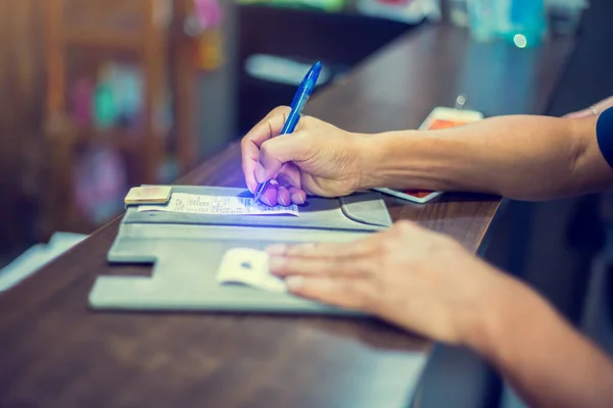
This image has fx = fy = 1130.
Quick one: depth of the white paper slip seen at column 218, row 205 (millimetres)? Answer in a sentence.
The camera is 912 mm from the white paper slip seen at column 218, row 205.
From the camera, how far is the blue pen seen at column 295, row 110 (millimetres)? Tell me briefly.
About 954 mm from the camera.
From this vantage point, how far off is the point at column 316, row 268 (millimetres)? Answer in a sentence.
It's roughly 800 mm from the lens.
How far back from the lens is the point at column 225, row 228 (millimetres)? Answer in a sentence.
It's 867 mm away.
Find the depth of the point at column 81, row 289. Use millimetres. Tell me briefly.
Looks like 805 mm.
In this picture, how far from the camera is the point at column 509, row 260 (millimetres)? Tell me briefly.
Looks like 1425 mm.
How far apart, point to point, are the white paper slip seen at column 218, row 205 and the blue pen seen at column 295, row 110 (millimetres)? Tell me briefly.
Looks like 110 mm.
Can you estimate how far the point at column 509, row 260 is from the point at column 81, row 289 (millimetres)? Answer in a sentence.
The distance is about 748 mm.
